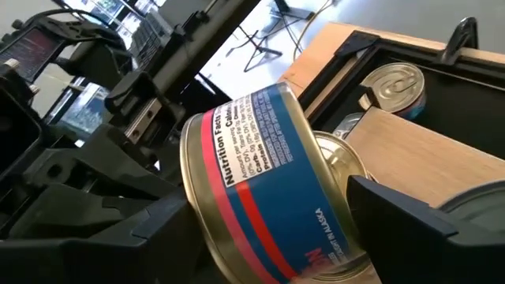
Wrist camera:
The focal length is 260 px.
In the end effector's own frame, reaching the can near (395, 81) takes a move of 18.8 cm right, 0.9 cm up and 27.6 cm forward.
